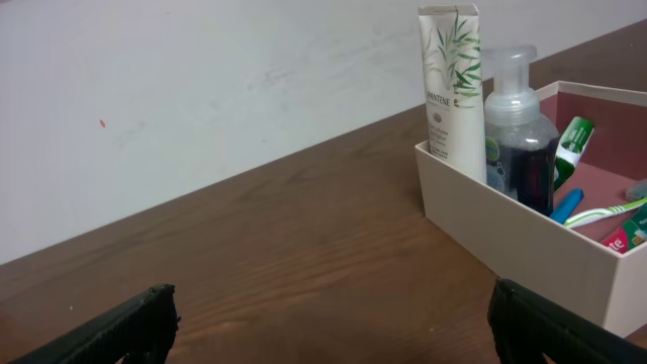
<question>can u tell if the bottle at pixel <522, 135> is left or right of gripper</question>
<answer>Right.</answer>
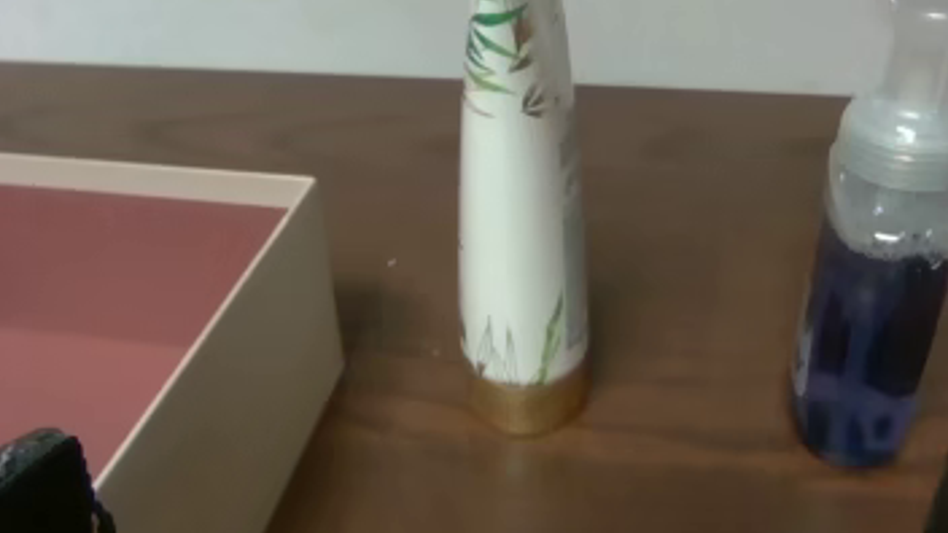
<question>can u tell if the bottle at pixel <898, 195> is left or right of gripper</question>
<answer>Right.</answer>
